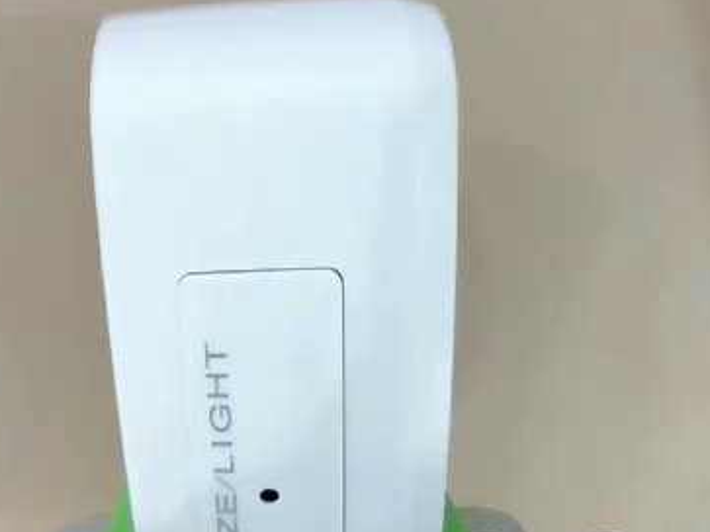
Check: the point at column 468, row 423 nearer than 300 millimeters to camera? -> yes
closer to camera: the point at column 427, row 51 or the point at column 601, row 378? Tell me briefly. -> That's the point at column 427, row 51.
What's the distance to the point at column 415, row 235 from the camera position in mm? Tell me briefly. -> The point at column 415, row 235 sits about 93 millimeters away.
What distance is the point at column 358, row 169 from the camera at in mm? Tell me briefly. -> It's about 90 millimeters away.
